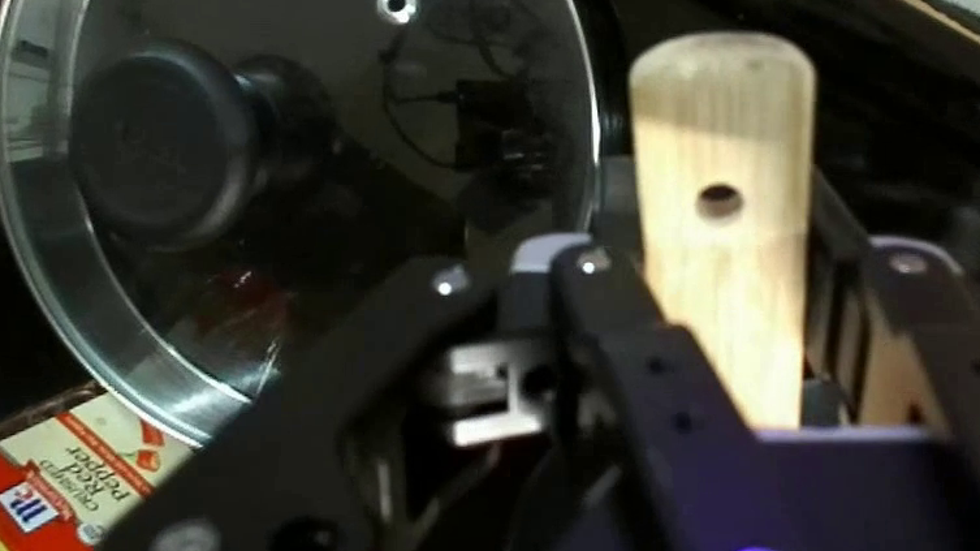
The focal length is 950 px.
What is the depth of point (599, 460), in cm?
10.0
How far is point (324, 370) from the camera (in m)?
0.102
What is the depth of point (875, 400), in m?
0.127
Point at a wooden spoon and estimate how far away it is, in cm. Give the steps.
Pixel: (726, 289)
Edges: (641, 227), (807, 233)
Size in pixels = √((807 − 641)² + (233 − 227)²) = 166 px
True size ≈ 2.6 cm
Distance from the camera = focal length × true size ÷ size in pixels = 950 × 2.6 ÷ 166 = 14.9 cm
